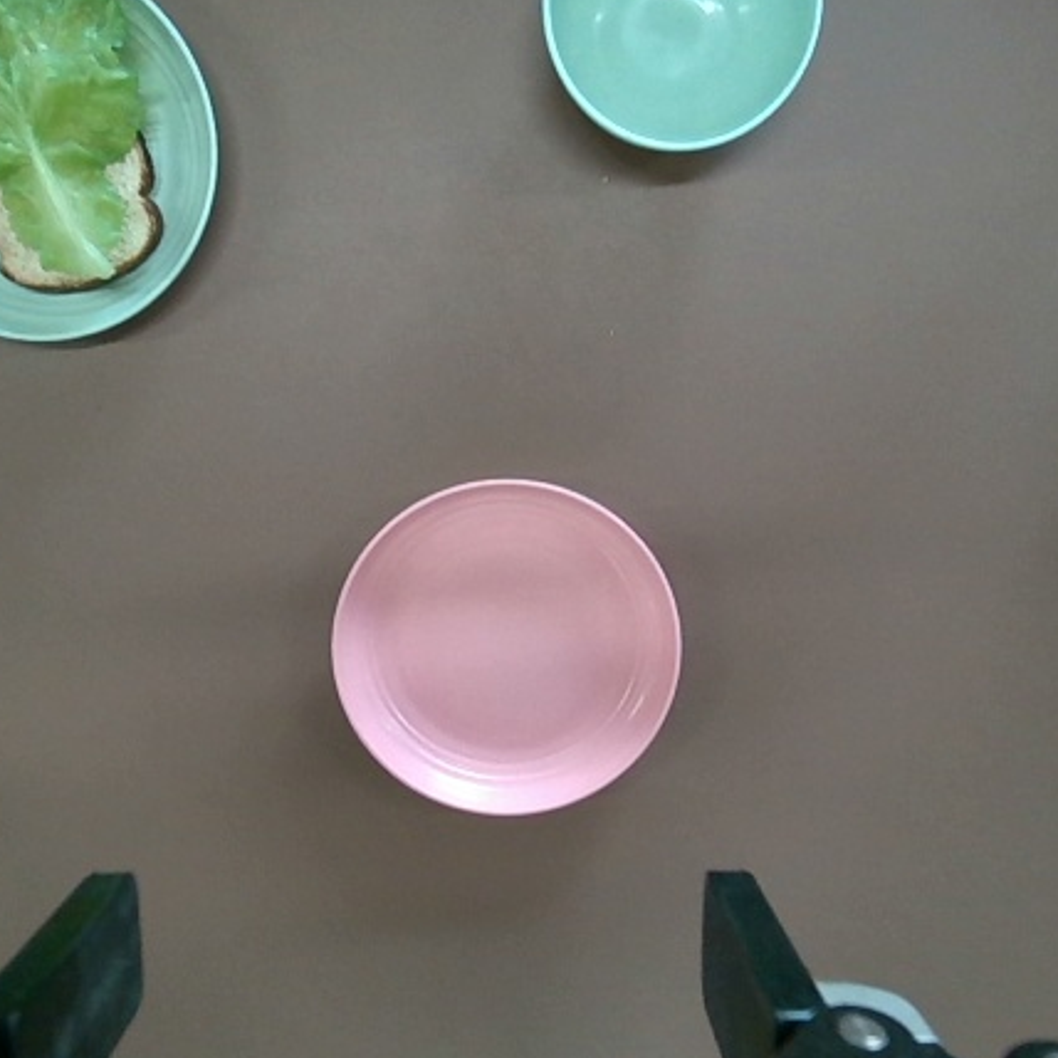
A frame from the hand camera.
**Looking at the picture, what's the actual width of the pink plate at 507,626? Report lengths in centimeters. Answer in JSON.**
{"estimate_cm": 19.5}

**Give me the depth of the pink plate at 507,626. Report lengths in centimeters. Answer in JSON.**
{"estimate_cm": 56.3}

